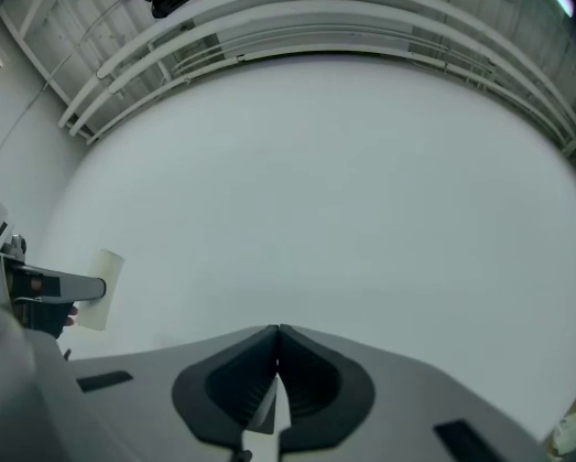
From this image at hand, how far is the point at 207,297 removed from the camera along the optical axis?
0.828ft

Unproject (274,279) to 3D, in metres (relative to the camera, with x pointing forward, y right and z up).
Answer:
(0.256, -0.021, -0.077)

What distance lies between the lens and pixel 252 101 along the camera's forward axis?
57.3 cm

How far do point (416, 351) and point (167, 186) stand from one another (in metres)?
0.668

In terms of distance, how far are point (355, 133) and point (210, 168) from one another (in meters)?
0.395

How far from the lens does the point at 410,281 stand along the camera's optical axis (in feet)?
0.747

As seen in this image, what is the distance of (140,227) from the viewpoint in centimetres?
36.0

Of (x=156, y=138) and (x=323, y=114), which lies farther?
(x=156, y=138)

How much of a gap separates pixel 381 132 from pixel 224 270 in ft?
1.695

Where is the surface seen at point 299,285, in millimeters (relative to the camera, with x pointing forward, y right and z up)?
(247, 18, -83)

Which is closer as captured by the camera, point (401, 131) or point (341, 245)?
point (341, 245)

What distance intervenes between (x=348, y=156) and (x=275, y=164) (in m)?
0.170

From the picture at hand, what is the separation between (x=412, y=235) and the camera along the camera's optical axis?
0.262m

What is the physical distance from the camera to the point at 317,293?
238 millimetres

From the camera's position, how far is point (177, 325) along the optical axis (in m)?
0.232

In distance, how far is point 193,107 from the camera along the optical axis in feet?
2.238

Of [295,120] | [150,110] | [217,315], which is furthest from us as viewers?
[150,110]

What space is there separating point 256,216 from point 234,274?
0.380 feet

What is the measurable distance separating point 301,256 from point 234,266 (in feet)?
0.385

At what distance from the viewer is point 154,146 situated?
572 millimetres

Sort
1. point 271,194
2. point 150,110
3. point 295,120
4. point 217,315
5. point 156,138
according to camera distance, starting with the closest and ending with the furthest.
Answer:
1. point 217,315
2. point 271,194
3. point 295,120
4. point 156,138
5. point 150,110

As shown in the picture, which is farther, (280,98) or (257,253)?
(280,98)

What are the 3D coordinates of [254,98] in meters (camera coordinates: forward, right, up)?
(0.587, -0.128, 0.553)
